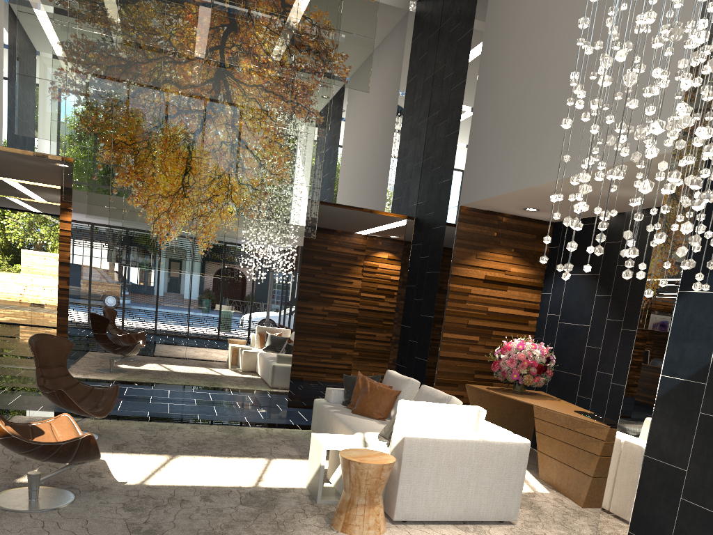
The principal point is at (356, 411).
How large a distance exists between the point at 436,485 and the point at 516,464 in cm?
66

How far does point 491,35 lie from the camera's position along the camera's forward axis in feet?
21.5

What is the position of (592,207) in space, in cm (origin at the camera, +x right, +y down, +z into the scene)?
(247, -213, 629)

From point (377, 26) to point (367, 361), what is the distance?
5611 mm

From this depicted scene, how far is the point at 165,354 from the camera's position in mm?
7748

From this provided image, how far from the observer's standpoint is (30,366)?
921 centimetres

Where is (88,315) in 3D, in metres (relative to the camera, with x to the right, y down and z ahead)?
(-3.30, -1.18, 7.39)

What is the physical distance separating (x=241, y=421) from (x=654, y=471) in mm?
4584

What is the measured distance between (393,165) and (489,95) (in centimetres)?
184

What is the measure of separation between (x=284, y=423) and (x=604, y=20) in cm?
503

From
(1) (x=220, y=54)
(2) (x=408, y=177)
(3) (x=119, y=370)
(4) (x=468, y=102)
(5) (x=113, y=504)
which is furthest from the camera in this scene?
(2) (x=408, y=177)

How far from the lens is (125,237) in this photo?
650 cm

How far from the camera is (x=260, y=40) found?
21.3 ft

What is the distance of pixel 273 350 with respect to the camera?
8.14 m

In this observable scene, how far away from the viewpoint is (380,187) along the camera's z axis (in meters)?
8.11

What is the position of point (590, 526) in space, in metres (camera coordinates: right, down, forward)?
(1.87, 0.92, 4.81)

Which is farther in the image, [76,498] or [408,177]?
[408,177]

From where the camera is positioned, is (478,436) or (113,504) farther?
(478,436)

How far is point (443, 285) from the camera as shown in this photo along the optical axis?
734cm

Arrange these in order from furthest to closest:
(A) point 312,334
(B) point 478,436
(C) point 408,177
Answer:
(A) point 312,334 > (C) point 408,177 > (B) point 478,436

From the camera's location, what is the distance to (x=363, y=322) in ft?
37.6

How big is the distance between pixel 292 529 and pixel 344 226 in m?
7.41

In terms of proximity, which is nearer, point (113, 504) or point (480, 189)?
point (113, 504)
